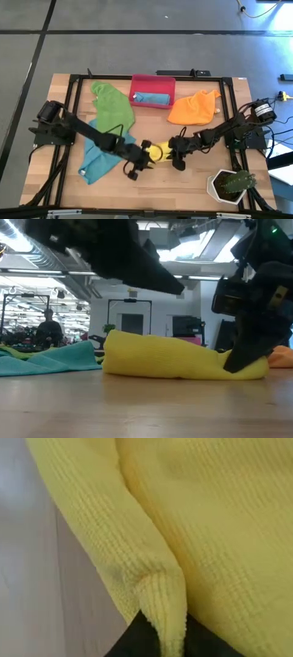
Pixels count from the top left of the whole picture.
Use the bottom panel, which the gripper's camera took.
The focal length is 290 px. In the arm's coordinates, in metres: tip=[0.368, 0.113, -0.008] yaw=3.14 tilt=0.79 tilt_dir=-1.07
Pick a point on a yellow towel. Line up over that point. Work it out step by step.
Yellow towel: pixel (258, 543)
Spot straight below the gripper: (168, 619)
Offset right in the image: about 0.034 m
Offset up in the image: about 0.021 m
Image right, in the arm's axes = (cos(yaw), sin(yaw)) = (cos(3.14), sin(3.14)) = (-1.000, 0.002)
Image up, in the arm's axes = (-sin(yaw), cos(yaw)) = (-0.002, -1.000)
Move = offset right * image right + offset up * image up = 0.034 * (-1.000, 0.002) + 0.021 * (-0.002, -1.000) = (-0.034, -0.021) m
Target = tip + move = (0.368, 0.113) + (-0.034, -0.021) = (0.334, 0.092) m
Distance to move = sqrt((-0.034)^2 + (-0.021)^2) = 0.040 m
Lined up to begin with (within 0.02 m)? 0.040 >= 0.02, so no
